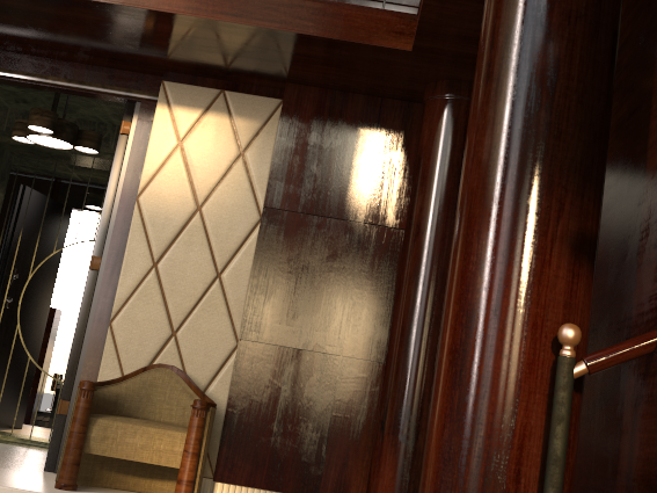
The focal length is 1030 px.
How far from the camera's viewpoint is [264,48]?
441cm

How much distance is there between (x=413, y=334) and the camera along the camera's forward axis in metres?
4.25

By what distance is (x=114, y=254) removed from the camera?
16.1 feet

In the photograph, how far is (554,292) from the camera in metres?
2.06

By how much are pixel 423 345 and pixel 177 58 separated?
5.75ft

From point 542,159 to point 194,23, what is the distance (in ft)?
8.21

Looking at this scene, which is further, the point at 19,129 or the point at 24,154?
the point at 24,154

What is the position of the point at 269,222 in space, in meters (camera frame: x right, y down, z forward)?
(-0.27, -0.11, 4.69)

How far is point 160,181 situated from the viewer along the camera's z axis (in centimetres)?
482

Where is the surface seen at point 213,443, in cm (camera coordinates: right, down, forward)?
(-51, 87, 462)

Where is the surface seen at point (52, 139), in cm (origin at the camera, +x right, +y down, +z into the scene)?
(-153, -59, 571)

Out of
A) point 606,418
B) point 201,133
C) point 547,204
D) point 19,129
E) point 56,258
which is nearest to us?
point 547,204

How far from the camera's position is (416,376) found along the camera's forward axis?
4207 mm

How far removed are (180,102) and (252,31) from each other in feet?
2.56

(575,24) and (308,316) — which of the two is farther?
(308,316)

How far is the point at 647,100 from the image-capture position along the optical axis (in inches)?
89.2

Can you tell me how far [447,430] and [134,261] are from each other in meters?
2.94

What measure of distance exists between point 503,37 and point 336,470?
8.97 feet

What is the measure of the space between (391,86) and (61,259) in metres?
3.00

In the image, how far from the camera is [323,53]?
172 inches

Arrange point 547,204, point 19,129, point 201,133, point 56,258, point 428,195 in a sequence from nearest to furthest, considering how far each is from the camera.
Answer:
point 547,204 < point 428,195 < point 201,133 < point 19,129 < point 56,258

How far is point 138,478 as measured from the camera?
4.51 m

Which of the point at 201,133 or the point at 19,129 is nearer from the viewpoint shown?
the point at 201,133
